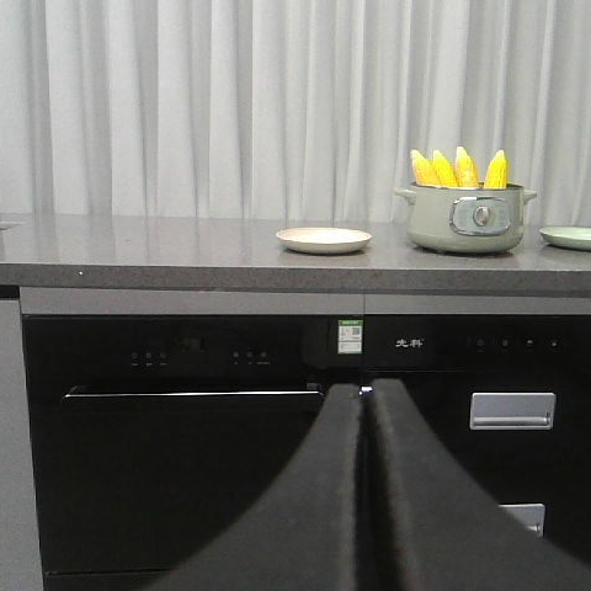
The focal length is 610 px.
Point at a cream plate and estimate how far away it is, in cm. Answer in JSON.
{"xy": [307, 243], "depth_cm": 116.4}
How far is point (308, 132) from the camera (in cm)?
162.9
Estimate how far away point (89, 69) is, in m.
1.544
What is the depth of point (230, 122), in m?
1.622
